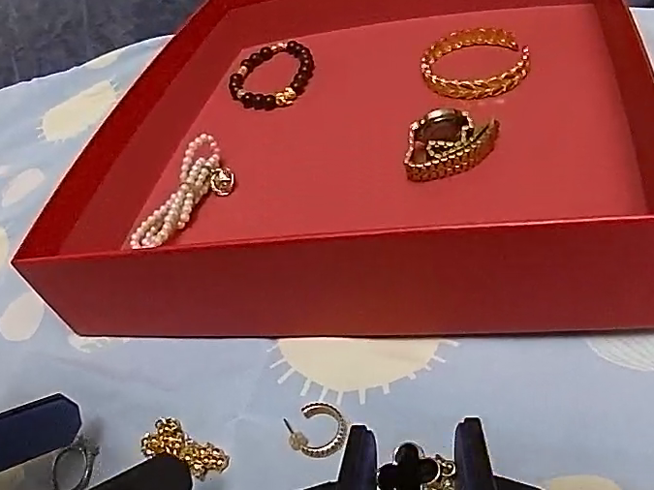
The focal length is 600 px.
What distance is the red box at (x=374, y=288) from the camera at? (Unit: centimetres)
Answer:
Estimated at 17.8 cm.
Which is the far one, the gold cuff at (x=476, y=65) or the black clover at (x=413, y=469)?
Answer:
Looks like the gold cuff.
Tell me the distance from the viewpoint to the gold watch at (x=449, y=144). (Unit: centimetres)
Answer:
Its depth is about 24.2 cm.
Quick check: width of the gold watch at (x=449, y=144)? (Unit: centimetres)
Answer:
About 3.4 cm across.
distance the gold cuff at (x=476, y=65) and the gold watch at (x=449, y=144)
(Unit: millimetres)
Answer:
Best guess: 82 mm.
